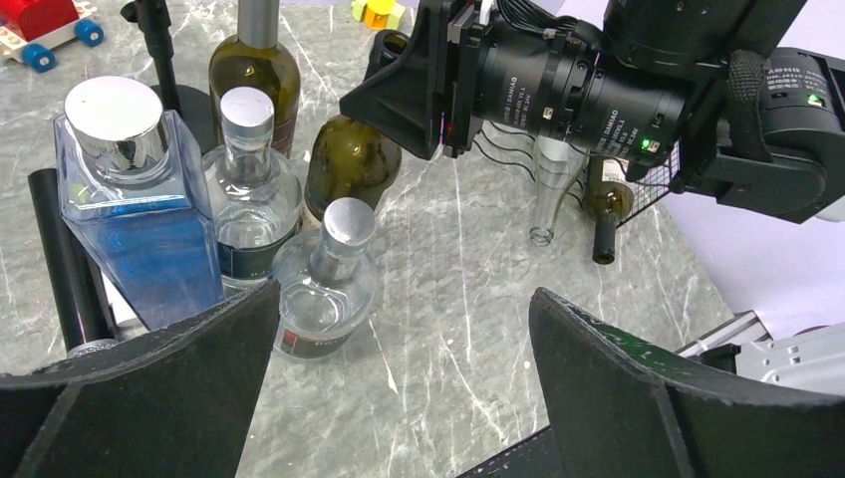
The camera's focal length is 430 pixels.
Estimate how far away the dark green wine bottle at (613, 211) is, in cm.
62.5
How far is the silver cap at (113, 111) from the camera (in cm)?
17.6
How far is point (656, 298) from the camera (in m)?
0.671
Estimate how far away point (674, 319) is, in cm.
66.7
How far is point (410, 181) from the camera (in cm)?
60.2
